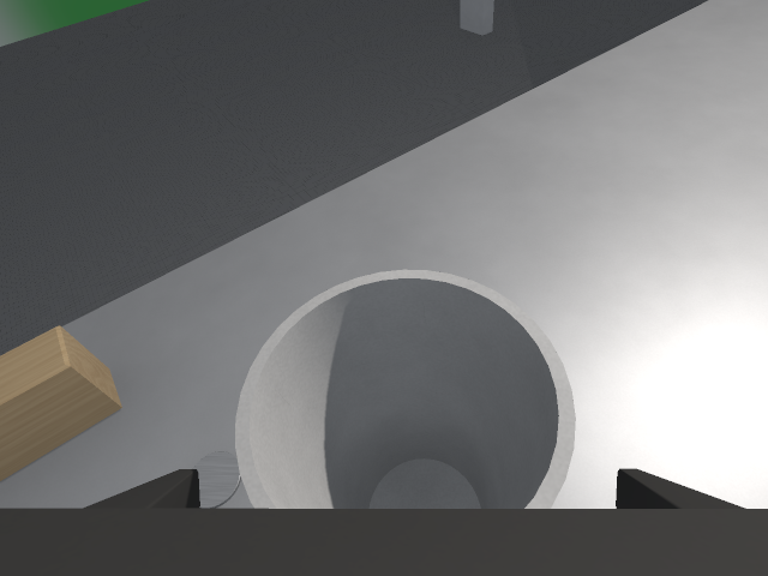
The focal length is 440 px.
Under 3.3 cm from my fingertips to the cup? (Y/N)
N.
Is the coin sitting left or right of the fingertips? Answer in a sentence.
Relative to the gripper, the coin is on the left.
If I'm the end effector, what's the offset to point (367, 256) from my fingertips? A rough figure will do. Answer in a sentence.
The arm brings its fingertips to point (367, 256) by translating the gripper 2 cm left, 5 cm up and 17 cm forward.
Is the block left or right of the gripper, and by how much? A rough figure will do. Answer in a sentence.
The off-center distance of the block from the gripper centerline is 15 cm left.
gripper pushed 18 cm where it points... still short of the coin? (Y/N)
N.
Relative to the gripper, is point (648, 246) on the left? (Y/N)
N.
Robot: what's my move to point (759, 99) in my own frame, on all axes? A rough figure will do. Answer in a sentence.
Expressed in the hand's own frame, the displacement to point (759, 99) is 26 cm right, 16 cm up and 24 cm forward.
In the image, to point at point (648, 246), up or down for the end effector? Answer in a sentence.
To be aimed dead at point (648, 246), I should move in my camera view up.
